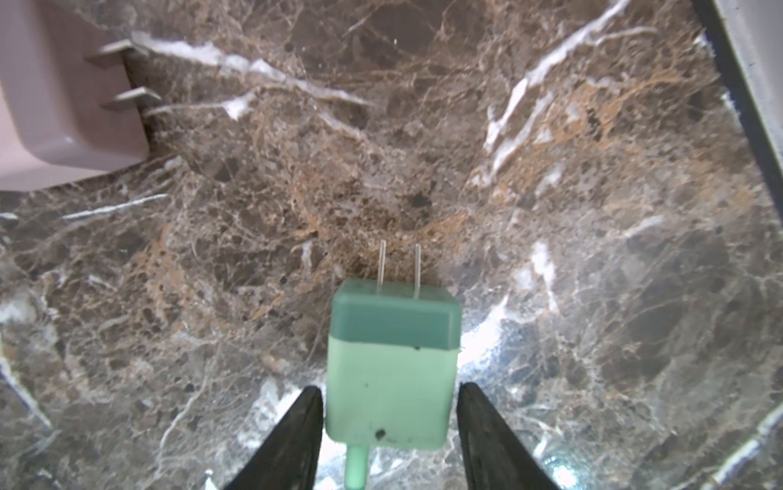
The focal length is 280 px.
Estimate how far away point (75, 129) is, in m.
0.076
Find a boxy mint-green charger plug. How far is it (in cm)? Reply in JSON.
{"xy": [395, 329], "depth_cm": 8.0}
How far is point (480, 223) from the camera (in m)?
0.106
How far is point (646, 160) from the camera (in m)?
0.105
